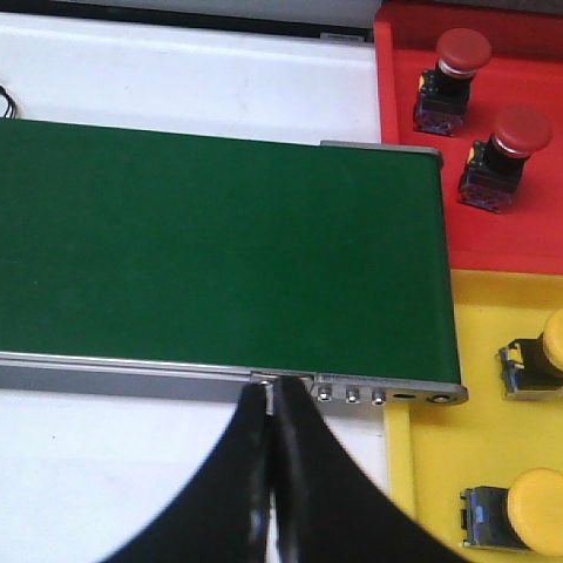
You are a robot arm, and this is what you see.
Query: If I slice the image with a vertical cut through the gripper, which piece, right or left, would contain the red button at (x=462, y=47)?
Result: right
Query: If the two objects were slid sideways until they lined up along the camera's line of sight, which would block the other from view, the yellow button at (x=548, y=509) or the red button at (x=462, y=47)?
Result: the yellow button
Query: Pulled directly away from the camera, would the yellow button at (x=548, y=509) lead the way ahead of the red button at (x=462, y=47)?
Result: no
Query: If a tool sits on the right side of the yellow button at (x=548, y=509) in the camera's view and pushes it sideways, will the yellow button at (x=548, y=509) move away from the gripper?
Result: no
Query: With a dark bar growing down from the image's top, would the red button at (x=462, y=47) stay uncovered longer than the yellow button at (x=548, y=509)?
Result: no
